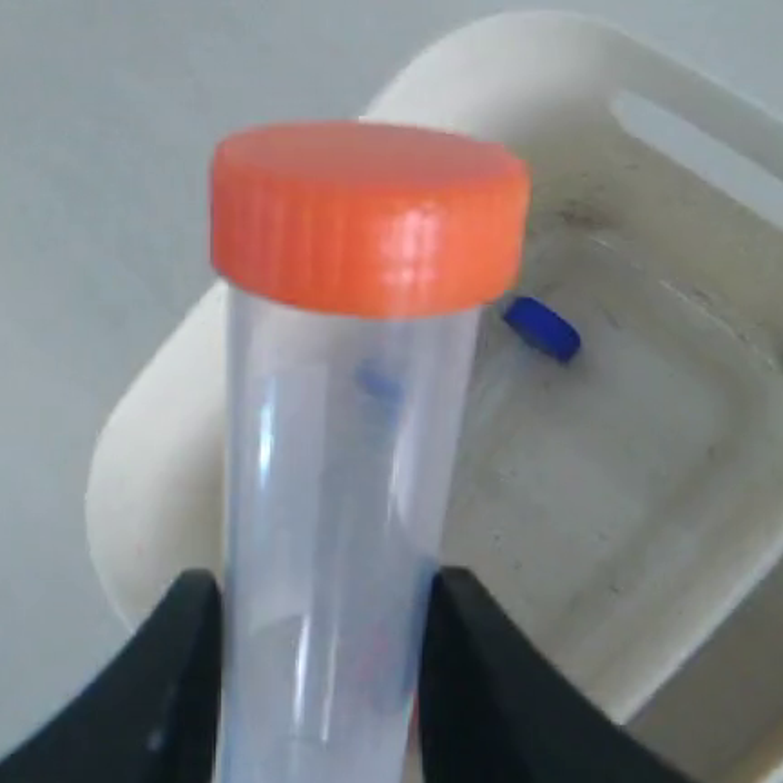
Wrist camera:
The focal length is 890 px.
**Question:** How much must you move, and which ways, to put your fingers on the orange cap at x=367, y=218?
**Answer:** Right 0.004 metres, up 0.059 metres and back 0.021 metres

